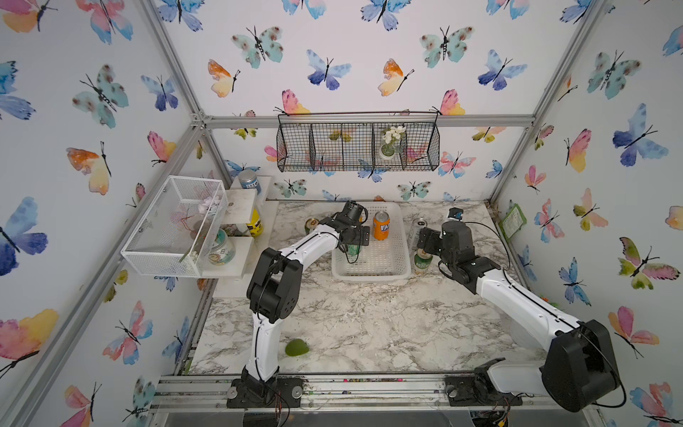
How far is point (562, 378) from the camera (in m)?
0.424
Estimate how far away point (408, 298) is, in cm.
93.9
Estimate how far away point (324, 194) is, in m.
1.238
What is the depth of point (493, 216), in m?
1.199
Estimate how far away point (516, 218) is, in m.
1.101
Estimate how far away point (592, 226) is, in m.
0.745
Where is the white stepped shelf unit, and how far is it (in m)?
(261, 201), 1.021 m
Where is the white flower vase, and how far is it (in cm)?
(393, 137), 90.9 cm
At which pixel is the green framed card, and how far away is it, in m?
(515, 219), 1.103 m
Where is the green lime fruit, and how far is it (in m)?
(299, 345), 0.821 m
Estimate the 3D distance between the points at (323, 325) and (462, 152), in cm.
84.9
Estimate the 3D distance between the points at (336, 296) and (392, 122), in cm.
64.1
